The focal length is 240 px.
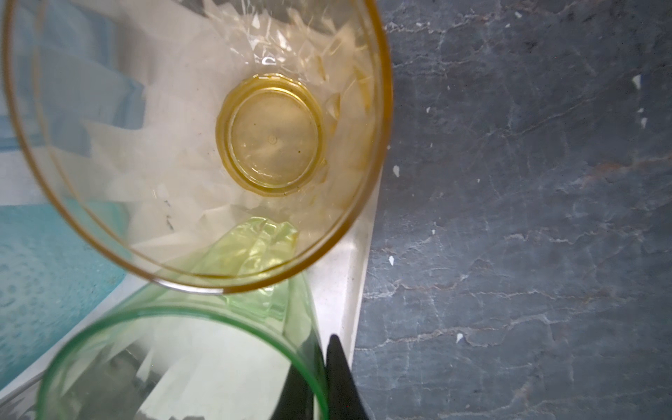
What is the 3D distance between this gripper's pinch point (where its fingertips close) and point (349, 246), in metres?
0.063

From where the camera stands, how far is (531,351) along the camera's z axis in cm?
18.0

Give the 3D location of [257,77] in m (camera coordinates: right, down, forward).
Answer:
(-0.038, -0.071, 0.134)

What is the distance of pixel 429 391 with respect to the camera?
186 millimetres

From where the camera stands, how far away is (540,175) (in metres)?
0.154

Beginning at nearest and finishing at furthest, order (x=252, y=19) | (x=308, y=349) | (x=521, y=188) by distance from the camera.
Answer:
(x=308, y=349) → (x=252, y=19) → (x=521, y=188)

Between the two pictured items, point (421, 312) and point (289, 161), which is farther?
point (421, 312)

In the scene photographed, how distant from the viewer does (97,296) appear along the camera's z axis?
13.1 cm

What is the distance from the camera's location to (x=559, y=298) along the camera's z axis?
0.564 ft

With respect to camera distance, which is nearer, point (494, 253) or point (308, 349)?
point (308, 349)

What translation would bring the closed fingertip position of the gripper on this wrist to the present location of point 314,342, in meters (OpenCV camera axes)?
(-0.004, -0.004, -0.006)

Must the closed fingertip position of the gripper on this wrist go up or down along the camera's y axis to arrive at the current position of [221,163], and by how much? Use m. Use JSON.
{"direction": "up", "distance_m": 0.077}

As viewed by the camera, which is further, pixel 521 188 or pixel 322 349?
pixel 521 188

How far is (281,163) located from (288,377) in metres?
0.104

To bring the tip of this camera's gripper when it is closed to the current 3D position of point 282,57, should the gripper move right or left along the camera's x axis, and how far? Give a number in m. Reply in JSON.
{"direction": "left", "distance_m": 0.023}

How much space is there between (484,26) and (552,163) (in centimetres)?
9.2

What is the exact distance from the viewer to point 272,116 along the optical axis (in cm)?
13.8

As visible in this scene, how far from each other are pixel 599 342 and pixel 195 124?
1.057 ft

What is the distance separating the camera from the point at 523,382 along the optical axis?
0.186 m

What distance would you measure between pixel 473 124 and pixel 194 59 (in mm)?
168

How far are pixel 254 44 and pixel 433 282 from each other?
7.11 inches

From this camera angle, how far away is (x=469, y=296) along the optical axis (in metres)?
0.170

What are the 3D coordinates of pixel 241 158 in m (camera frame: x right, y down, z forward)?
(-0.050, -0.029, 0.142)

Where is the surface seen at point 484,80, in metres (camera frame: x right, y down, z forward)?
(0.096, -0.073, 0.141)

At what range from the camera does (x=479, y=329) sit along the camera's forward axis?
0.577 ft

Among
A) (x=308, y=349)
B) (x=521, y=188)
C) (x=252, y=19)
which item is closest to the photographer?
(x=308, y=349)

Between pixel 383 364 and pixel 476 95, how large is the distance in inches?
7.28
